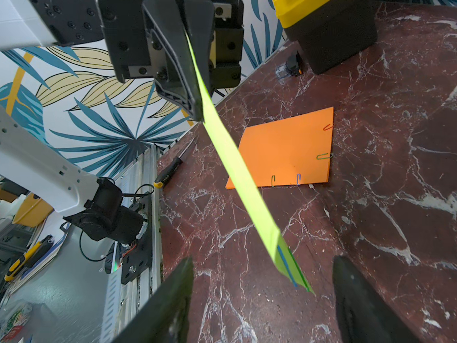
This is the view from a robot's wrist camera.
The left/right gap between the gripper fingers and the orange sheet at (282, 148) measures 3.6 cm right.
The gripper's remaining advance to be level with the orange sheet is 32.0 cm.
